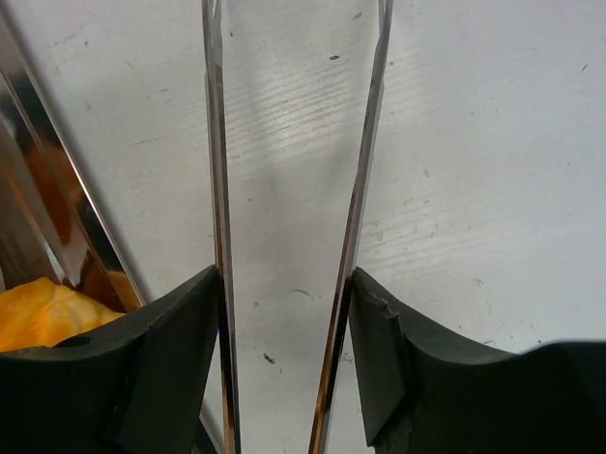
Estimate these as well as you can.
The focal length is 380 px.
[INFO] the surface at 513,324 z-depth: 8.2 in
[INFO] the surface at 156,405 or the surface at 488,105 in front: The surface at 156,405
[INFO] distance from camera to the surface at 467,176: 7.6 in
[INFO] the surface at 415,236 depth: 7.9 in
[INFO] depth to the surface at 156,92: 7.5 in
[INFO] the surface at 40,337 depth: 6.6 in
[INFO] 3D dist the surface at 513,324 to the surface at 415,236: 3.0 in
